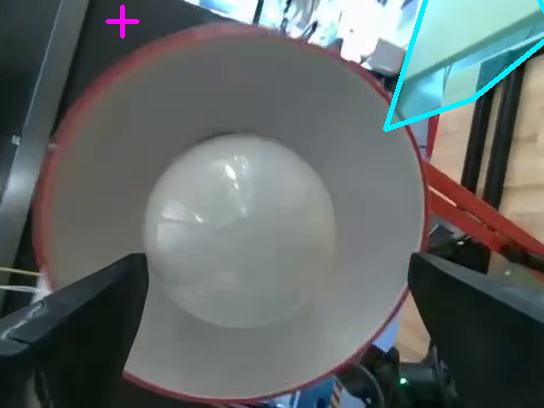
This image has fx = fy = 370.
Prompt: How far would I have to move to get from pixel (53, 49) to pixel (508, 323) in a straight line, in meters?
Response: 3.46 m.

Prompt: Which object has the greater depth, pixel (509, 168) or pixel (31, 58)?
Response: Pixel (31, 58).

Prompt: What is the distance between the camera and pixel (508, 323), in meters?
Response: 0.07 m.

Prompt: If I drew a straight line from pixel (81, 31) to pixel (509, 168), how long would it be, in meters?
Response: 3.23 m.

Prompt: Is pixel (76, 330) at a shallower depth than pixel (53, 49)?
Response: Yes.

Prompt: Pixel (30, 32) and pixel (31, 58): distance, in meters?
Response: 0.21 m.

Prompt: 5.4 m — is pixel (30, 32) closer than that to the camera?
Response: Yes.

